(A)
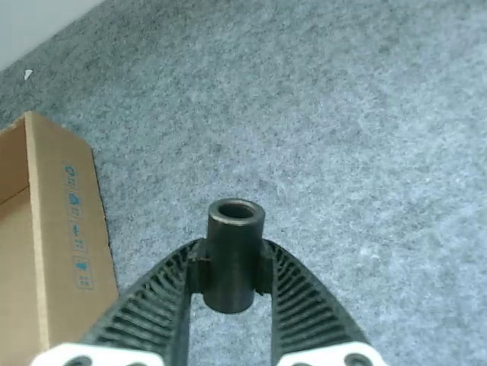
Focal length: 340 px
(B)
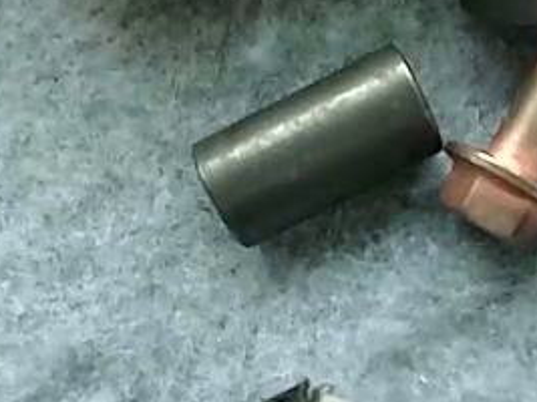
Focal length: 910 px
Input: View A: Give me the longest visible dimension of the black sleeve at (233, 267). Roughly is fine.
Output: roughly 4 cm
